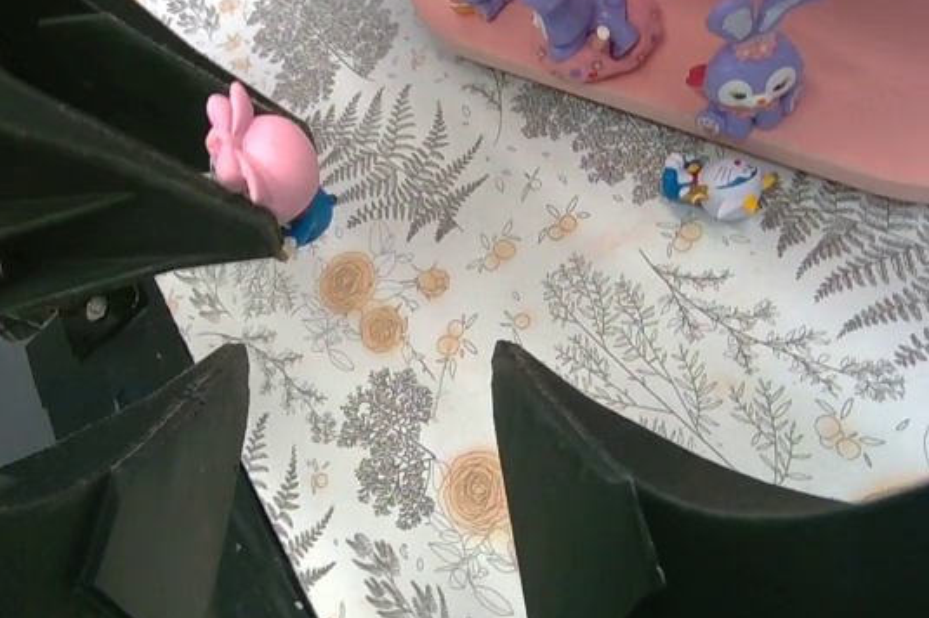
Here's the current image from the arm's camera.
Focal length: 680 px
Q: Would moving the pink-bodied toy located at column 261, row 155 rightward in the camera view bring it horizontally closer to the small blue toy located at column 728, row 186?
A: yes
Q: Does the right half of the photo contain more or less of the small blue toy located at column 728, row 186 than the left half?
A: more
Q: If a sensor reports each object's distance from the lens in meters, which reading would be lower, the small blue toy located at column 728, row 186 or the pink-bodied toy located at column 261, row 155?
A: the pink-bodied toy
